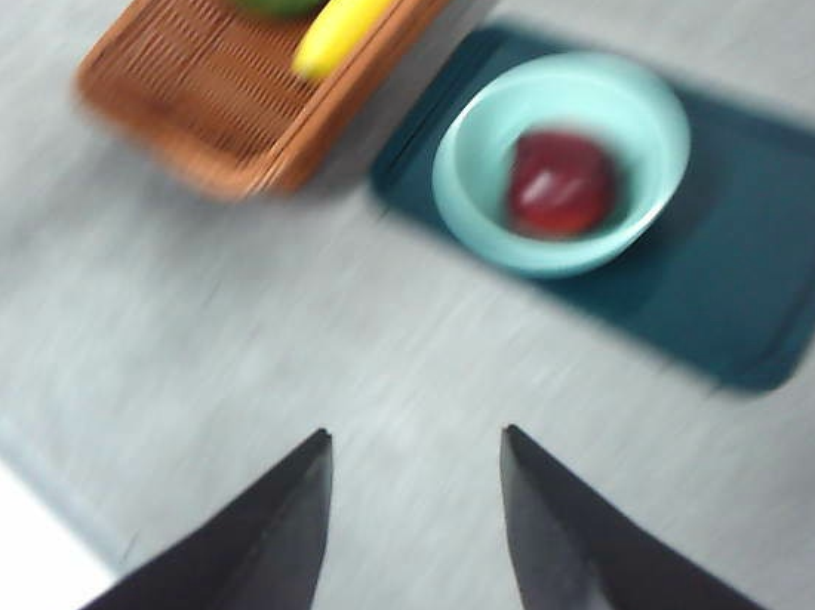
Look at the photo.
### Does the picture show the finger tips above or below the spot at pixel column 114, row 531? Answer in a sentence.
The finger tips appear above the spot at pixel column 114, row 531 in the picture.

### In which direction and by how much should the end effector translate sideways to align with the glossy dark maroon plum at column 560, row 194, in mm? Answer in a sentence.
The TCP must translate sideways to align with the glossy dark maroon plum at column 560, row 194, by 75 millimetres right.

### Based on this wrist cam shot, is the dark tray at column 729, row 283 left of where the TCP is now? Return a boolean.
false

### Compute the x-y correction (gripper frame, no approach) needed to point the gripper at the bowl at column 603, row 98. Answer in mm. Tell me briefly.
Shift 104 millimetres right and 37 millimetres up.

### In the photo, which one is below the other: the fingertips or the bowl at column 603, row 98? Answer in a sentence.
The fingertips appear below the bowl at column 603, row 98 in the photo.

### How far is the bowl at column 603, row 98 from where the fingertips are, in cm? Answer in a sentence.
The Euclidean distance from the gripper fingertips to the bowl at column 603, row 98 is 29.8 centimetres.

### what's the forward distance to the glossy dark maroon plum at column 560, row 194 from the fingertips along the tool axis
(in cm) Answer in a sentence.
The forward distance from the fingertips along the gripper's pointing direction to the glossy dark maroon plum at column 560, row 194 is 23.4 centimetres.

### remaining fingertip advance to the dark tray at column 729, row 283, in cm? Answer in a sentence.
The approach-axis offset between the TCP and the dark tray at column 729, row 283 is 22.4 centimetres.

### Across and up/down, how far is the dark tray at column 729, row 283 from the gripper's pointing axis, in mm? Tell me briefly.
The gripper should go 165 millimetres right and 52 millimetres down.

